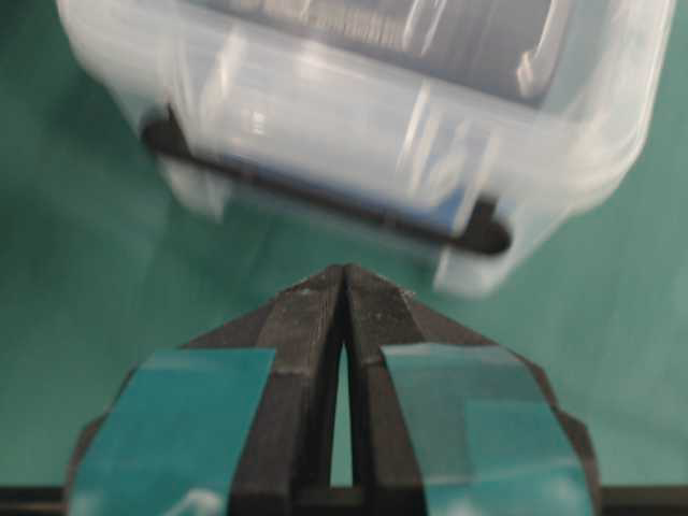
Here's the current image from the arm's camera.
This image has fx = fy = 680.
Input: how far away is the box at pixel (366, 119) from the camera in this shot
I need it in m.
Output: 0.224 m.
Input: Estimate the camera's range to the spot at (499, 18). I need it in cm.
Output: 39.7 cm.
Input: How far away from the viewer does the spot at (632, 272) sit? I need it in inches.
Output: 14.3 in.
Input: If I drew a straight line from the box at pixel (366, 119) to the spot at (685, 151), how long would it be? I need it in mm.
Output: 250 mm.
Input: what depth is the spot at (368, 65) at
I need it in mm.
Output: 389 mm.
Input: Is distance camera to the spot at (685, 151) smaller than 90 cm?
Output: Yes.
